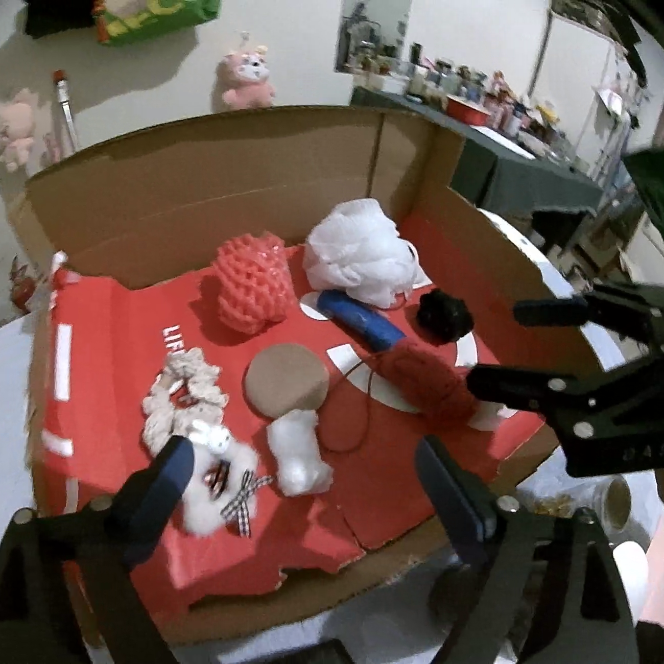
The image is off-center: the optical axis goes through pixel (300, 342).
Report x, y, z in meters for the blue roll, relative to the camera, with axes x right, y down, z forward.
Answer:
(0.045, -0.025, 0.224)
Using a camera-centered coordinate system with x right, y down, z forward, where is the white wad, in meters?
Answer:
(-0.001, 0.054, 0.162)
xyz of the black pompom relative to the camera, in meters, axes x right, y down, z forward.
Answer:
(0.108, -0.030, 0.221)
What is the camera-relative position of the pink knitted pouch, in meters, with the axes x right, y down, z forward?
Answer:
(-0.033, -0.047, 0.195)
